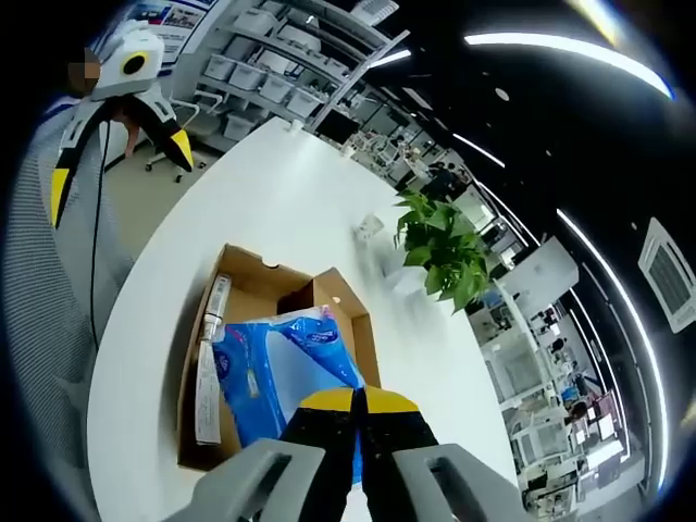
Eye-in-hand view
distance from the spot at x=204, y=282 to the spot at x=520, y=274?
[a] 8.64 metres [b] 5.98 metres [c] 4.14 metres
b

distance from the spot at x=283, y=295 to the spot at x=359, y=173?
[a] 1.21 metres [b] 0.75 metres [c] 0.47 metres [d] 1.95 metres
a

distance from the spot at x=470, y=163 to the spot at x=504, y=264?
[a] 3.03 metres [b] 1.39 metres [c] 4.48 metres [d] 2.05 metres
a

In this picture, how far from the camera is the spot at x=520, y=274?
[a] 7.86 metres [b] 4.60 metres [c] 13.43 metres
b

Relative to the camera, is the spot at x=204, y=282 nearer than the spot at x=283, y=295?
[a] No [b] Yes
b

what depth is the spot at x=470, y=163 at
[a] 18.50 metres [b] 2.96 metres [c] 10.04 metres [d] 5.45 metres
d

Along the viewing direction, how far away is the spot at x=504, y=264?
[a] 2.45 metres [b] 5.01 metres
b

